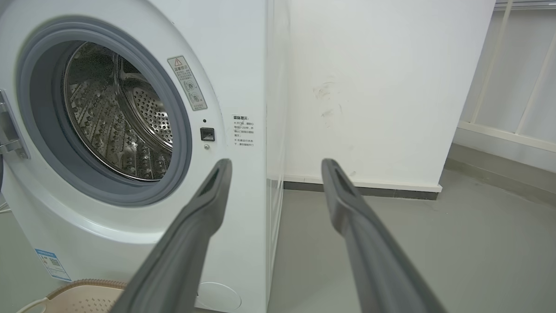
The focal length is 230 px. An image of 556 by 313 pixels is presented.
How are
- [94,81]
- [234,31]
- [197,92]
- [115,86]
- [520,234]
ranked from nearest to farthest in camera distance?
[234,31] < [197,92] < [94,81] < [115,86] < [520,234]

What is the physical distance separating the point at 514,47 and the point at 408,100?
0.772 meters

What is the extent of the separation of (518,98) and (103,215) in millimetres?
1779

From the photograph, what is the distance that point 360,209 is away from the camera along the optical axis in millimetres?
81

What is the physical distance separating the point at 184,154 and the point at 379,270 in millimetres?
379

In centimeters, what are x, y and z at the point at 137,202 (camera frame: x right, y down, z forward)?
(-28.3, 9.2, 45.3)

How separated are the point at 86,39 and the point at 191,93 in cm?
17.8

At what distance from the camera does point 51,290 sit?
0.594 metres

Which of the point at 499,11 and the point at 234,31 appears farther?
the point at 499,11

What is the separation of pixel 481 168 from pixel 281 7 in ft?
4.414

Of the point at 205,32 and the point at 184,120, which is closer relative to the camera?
the point at 205,32

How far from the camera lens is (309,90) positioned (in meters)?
0.908

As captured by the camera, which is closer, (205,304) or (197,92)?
(197,92)

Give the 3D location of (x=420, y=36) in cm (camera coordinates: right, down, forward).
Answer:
(49.7, -41.8, 78.0)

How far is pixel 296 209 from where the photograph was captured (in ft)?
3.204

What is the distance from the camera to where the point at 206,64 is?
30.5 cm

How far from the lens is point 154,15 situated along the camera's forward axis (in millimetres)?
298

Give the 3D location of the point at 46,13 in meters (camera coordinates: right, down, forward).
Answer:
(-0.354, -0.218, 0.316)

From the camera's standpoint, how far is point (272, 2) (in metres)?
0.294

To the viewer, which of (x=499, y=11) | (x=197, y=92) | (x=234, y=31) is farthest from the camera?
(x=499, y=11)

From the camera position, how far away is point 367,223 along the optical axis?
0.076m

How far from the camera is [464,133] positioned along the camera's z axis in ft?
4.452

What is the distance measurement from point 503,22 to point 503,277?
1165 millimetres
